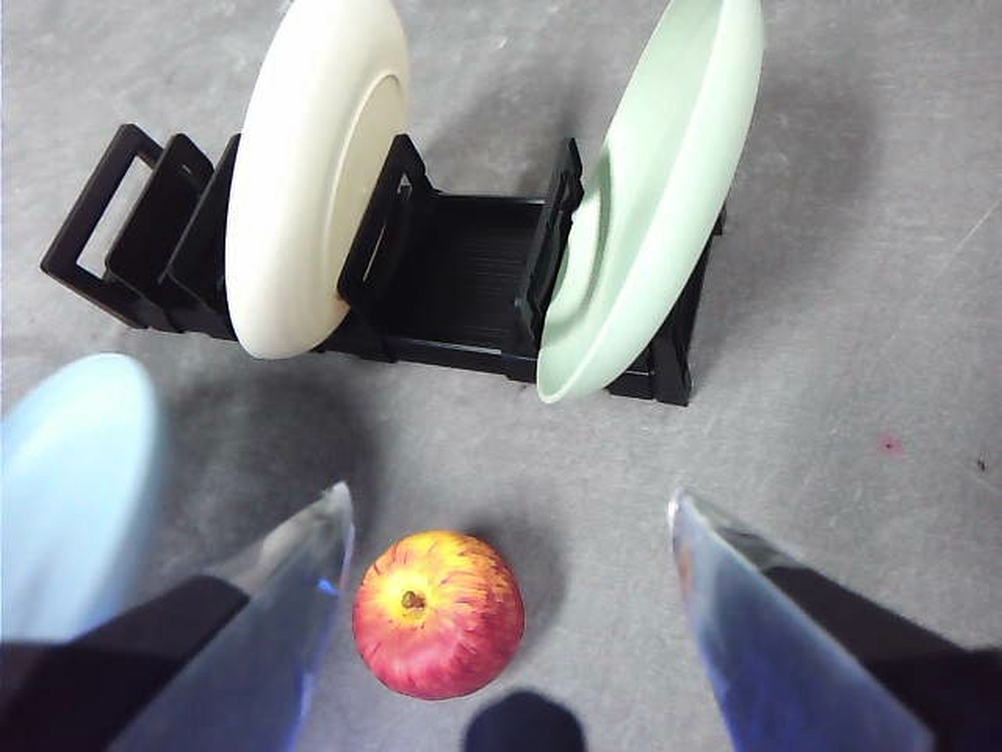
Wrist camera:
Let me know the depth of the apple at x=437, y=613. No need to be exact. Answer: 29 centimetres
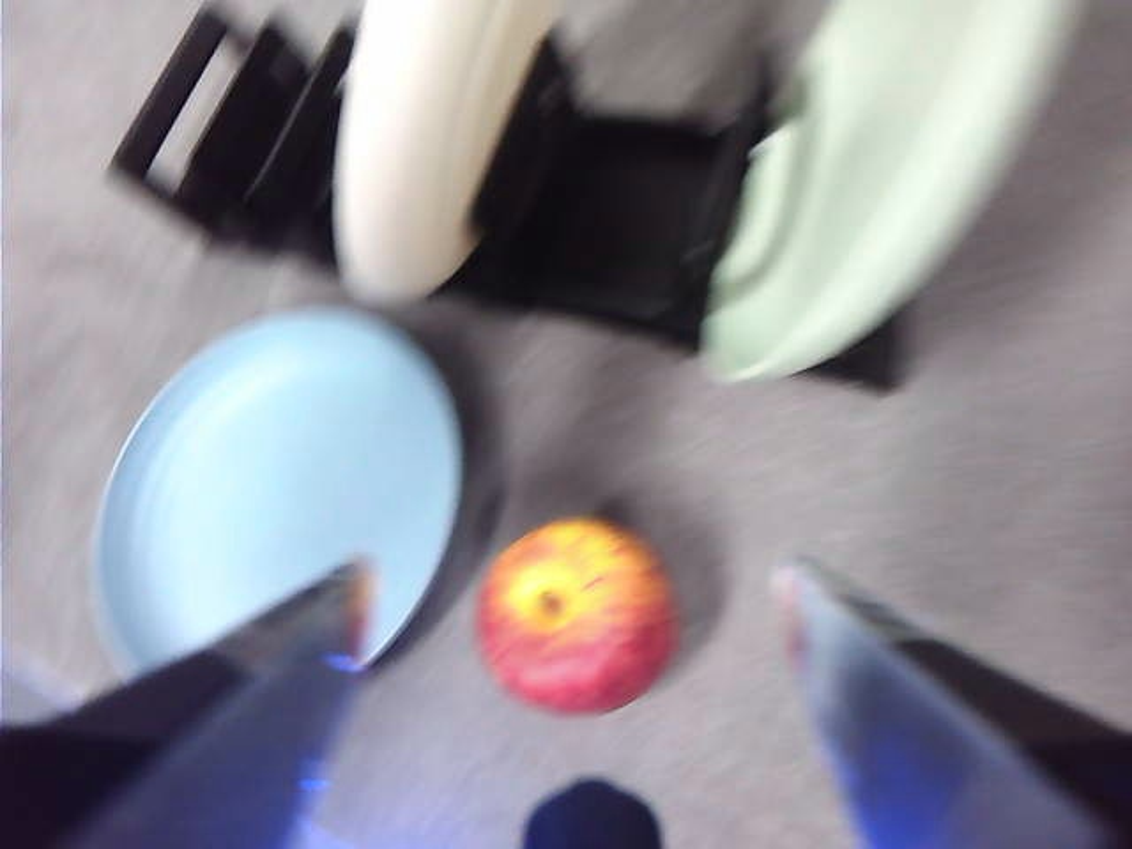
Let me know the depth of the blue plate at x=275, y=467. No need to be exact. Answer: 41 centimetres
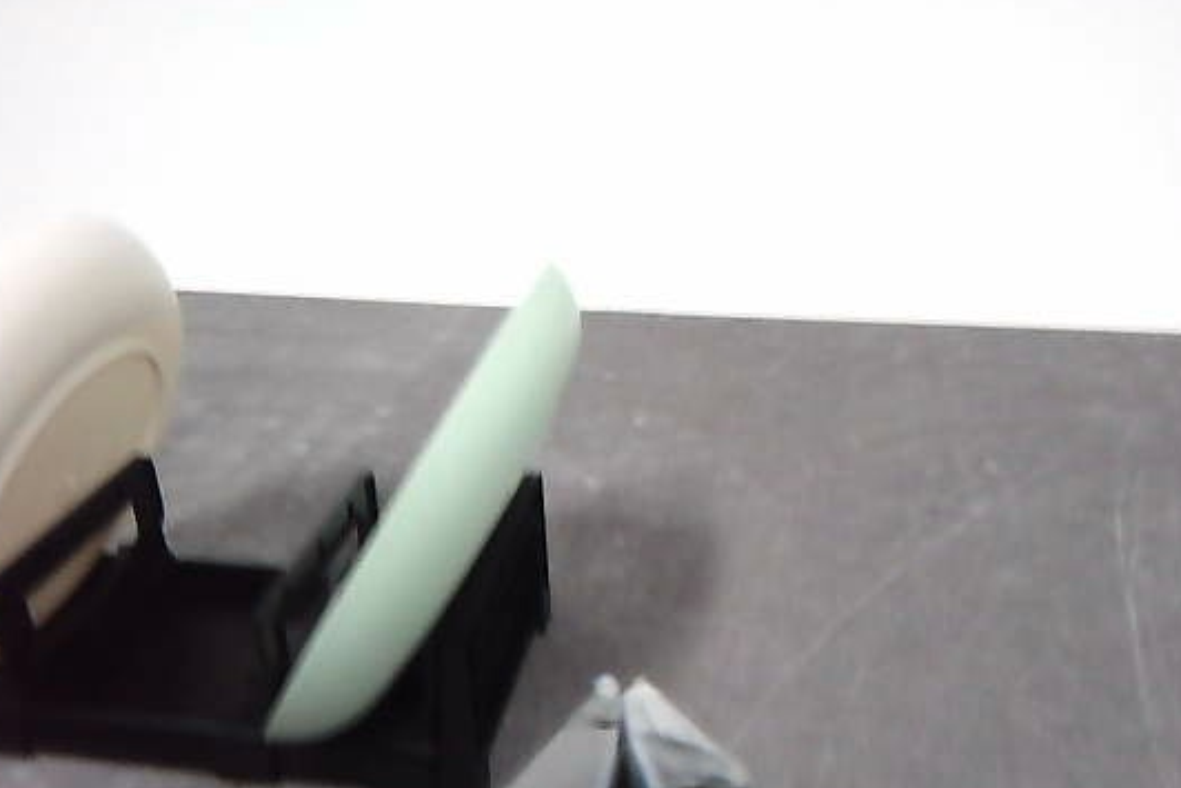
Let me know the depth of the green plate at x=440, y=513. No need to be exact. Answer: 27 centimetres
